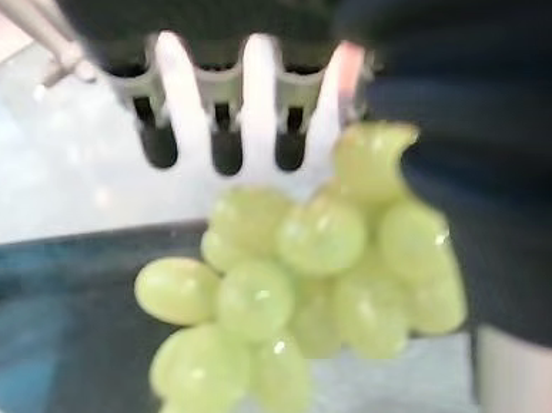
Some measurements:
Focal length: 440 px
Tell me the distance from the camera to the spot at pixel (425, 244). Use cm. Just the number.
12.7
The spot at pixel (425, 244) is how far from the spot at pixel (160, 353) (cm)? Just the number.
8.3
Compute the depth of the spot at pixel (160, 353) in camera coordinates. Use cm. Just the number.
12.7
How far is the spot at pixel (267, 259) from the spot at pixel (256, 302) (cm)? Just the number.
1.4
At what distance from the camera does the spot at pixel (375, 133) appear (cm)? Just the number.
14.1
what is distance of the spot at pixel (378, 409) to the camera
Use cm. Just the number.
13.3
